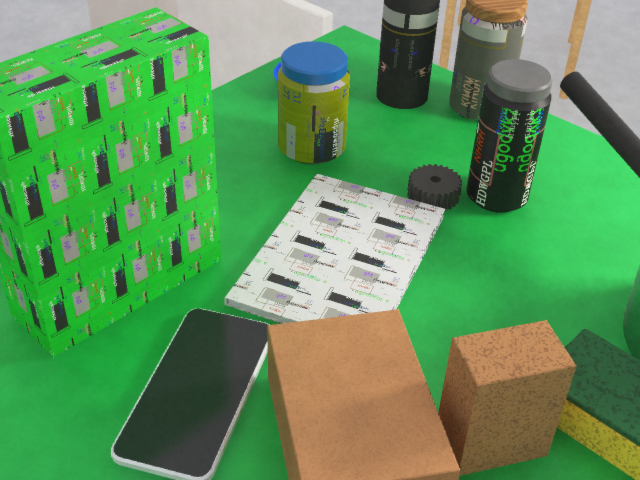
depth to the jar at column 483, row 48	91.7 cm
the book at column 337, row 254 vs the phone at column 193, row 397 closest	the phone
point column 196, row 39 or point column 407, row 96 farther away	point column 407, row 96
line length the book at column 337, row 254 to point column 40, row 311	26.2 cm
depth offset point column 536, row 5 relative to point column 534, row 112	241.5 cm
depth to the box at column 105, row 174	63.9 cm
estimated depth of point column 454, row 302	75.6 cm
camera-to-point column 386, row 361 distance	62.0 cm
